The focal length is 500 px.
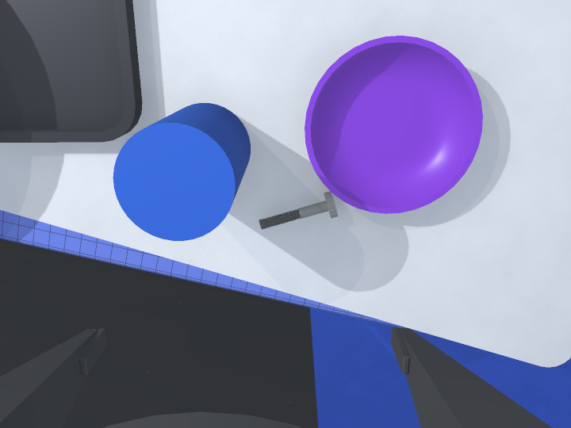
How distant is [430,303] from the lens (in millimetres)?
296

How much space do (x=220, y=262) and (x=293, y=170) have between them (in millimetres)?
70

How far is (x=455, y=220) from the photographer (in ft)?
0.916

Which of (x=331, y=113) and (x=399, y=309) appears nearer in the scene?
(x=331, y=113)

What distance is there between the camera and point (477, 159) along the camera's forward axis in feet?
0.880

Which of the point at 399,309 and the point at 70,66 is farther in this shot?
the point at 399,309

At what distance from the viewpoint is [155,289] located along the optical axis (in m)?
0.877

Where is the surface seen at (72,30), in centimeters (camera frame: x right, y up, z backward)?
(-10.6, 9.2, -24.8)

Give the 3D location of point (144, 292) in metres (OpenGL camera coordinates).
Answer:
(-0.243, -0.136, -0.858)

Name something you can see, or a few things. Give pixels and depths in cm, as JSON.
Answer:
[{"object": "bolt", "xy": [302, 212], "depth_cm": 26.8}, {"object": "tray", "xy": [68, 70], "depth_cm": 25.4}, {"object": "bowl", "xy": [393, 124], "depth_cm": 25.9}, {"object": "cylinder", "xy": [182, 172], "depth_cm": 19.3}]

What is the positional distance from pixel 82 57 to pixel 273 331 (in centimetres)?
65.5

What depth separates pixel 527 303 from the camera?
29.5 centimetres

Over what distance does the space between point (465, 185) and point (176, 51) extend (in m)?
0.169

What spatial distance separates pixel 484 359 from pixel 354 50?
1.186m

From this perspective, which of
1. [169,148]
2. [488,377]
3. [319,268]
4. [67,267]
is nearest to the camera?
[169,148]

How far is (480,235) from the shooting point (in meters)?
0.282

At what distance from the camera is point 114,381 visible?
63.7 centimetres

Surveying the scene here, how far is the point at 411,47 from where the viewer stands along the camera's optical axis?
0.236 meters
